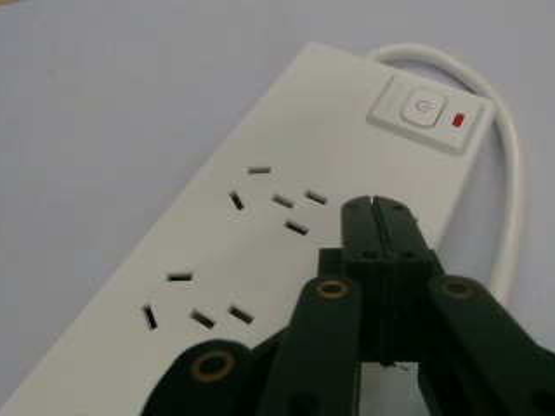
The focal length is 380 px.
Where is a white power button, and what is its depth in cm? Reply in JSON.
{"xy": [427, 101], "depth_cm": 14.4}
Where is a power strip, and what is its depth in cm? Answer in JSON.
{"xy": [354, 130], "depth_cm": 14.1}
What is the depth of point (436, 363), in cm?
7.0
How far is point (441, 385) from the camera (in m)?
0.069
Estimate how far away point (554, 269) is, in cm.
13.8
